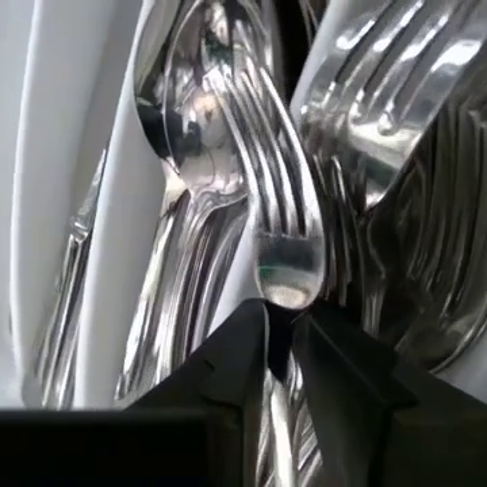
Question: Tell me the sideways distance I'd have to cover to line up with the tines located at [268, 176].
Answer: Roughly 0.6cm to the left.

